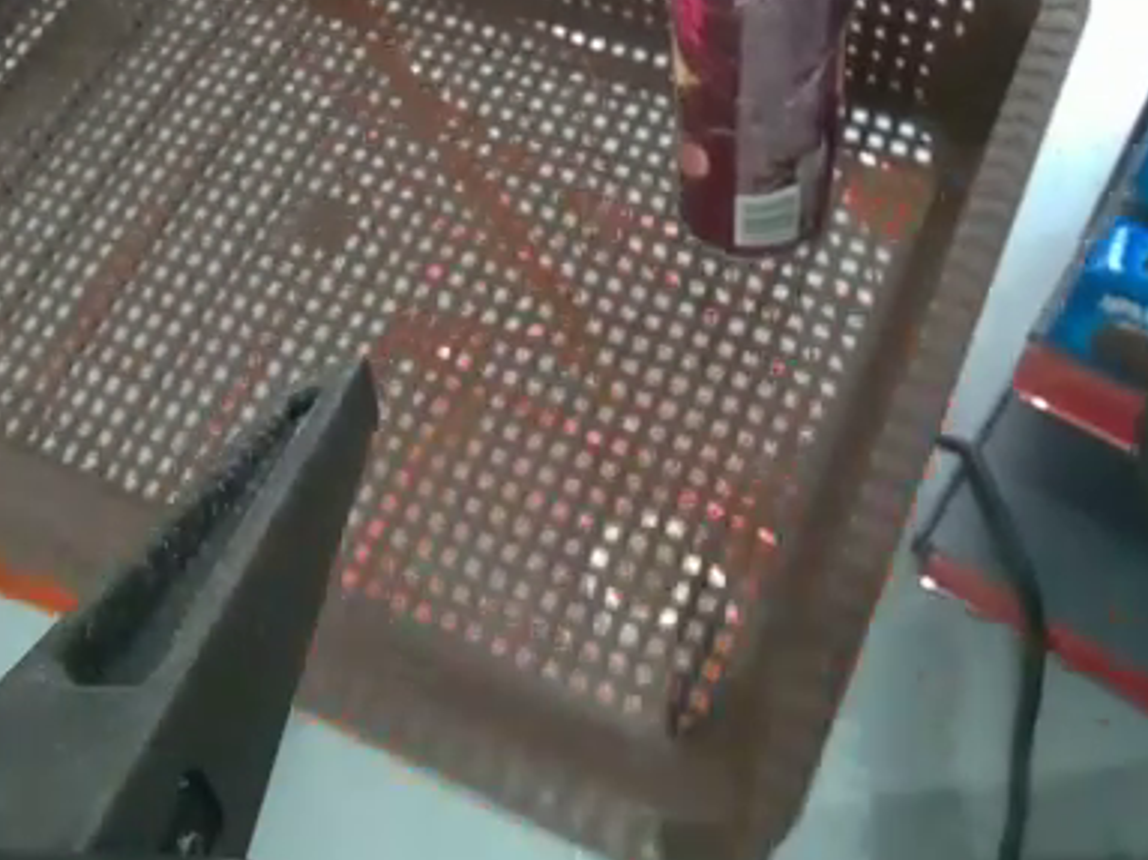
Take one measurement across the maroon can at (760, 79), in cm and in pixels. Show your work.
Physical size ≈ 5.4 cm
Endpoints: (675, 79), (840, 79)
Size in pixels = 840 - 675 = 165 px
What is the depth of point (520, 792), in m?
0.278
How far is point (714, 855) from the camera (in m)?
0.265
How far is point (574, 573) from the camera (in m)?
0.359
